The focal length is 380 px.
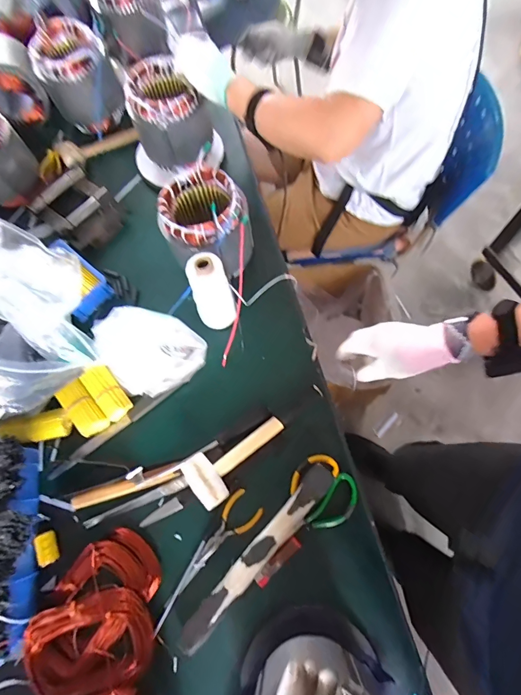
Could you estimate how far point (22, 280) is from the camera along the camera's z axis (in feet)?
1.928

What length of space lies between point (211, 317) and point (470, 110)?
0.868 metres

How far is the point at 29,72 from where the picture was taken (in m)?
0.861

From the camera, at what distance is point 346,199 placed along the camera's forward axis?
0.955m

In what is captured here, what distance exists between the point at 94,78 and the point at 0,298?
0.596 m

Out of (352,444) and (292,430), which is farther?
(352,444)

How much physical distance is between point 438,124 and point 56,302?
824 mm

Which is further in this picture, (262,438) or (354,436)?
(354,436)

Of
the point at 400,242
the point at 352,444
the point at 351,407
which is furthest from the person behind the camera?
the point at 351,407

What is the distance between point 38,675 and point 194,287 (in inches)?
23.70

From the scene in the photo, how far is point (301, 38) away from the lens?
96.9cm

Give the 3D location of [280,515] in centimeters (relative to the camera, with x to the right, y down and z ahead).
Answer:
(3.0, 25.6, 57.6)

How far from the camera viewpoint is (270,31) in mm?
952

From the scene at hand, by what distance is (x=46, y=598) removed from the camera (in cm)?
58.8

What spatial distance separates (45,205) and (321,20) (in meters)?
2.063

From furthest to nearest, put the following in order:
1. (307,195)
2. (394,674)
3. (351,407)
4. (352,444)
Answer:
(351,407)
(352,444)
(307,195)
(394,674)

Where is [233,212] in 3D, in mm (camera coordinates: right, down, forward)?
(-45, -223, 627)

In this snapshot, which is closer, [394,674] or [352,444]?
[394,674]

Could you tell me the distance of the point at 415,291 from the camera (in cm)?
158.9

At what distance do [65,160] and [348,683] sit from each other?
1.062 m

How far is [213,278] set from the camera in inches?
23.65

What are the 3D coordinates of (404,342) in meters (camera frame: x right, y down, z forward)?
(0.183, -0.006, 0.479)

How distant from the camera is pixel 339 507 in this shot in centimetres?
60.4
